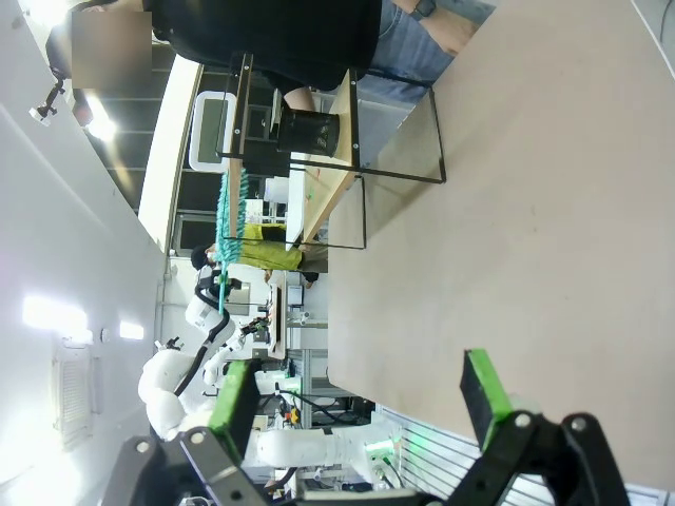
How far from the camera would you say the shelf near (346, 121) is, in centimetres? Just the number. 59.1
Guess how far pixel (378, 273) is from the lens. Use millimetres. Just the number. 873
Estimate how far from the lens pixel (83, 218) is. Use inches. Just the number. 108.9
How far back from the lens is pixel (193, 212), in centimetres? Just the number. 520.6
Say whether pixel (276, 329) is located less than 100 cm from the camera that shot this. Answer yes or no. No.
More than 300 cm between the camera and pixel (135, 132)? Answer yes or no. Yes.
